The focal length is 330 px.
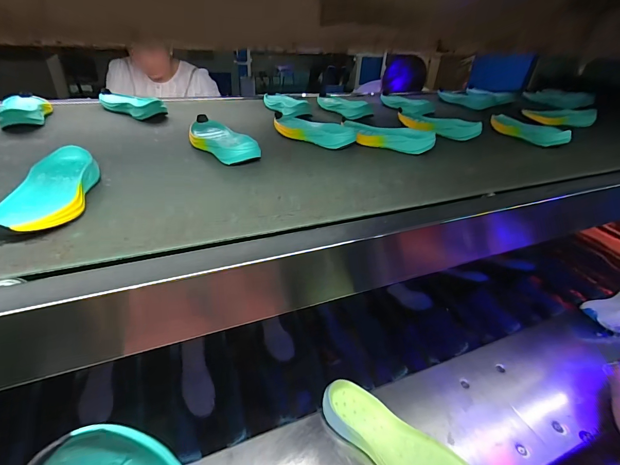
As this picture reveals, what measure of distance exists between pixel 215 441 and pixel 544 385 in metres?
0.72

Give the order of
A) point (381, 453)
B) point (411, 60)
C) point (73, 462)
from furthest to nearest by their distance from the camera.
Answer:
point (411, 60), point (381, 453), point (73, 462)

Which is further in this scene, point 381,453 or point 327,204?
point 381,453

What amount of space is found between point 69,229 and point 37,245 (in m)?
0.04

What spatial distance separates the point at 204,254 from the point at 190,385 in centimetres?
45.9

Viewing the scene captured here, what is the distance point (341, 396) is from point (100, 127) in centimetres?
75.8

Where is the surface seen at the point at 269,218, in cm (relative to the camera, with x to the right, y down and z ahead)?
(-5.6, -1.9, 45.7)

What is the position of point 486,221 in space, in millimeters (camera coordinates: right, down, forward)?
(480, -30, 904)

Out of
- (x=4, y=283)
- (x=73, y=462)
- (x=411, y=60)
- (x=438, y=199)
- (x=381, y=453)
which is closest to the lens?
(x=73, y=462)

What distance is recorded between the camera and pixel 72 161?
0.50 m

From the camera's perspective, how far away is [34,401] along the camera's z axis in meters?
0.68

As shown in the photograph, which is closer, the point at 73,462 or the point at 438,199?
the point at 73,462

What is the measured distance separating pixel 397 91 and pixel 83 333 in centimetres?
135.3

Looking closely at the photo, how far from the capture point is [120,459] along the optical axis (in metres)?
0.22

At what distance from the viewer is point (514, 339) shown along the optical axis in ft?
2.98

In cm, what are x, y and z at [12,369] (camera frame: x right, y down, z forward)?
(-48.2, 22.2, 54.0)

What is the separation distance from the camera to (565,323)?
3.181 feet

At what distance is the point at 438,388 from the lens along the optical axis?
709mm

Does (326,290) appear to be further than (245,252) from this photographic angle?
Yes

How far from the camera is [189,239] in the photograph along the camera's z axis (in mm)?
405

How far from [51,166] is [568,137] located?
1.03 m

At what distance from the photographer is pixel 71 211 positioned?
41.5 cm

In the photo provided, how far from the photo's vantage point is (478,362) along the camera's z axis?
2.642 ft
